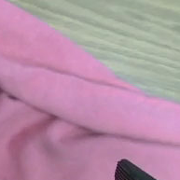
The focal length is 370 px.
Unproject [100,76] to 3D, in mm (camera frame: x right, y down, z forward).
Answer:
(7, -10, 275)

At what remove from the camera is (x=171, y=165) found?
11.69 inches

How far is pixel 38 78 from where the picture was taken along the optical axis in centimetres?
25.4

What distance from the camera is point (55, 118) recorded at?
10.17 inches

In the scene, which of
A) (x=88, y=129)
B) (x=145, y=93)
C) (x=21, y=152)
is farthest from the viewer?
(x=145, y=93)

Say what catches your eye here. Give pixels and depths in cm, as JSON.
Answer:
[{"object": "t-shirt", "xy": [21, 129], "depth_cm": 24.7}]

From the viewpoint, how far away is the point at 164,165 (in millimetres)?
294

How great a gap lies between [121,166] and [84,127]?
0.403 feet

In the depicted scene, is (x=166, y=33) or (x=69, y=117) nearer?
(x=69, y=117)

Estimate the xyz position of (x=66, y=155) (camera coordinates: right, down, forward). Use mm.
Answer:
(-17, 47, 260)

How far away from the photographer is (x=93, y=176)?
26.9 centimetres

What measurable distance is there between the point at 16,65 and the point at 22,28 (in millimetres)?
26

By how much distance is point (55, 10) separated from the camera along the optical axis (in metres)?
0.26

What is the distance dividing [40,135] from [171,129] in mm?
106

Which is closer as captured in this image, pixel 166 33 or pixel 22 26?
pixel 22 26

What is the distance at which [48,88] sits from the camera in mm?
257

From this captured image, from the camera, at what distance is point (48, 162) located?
0.835 ft
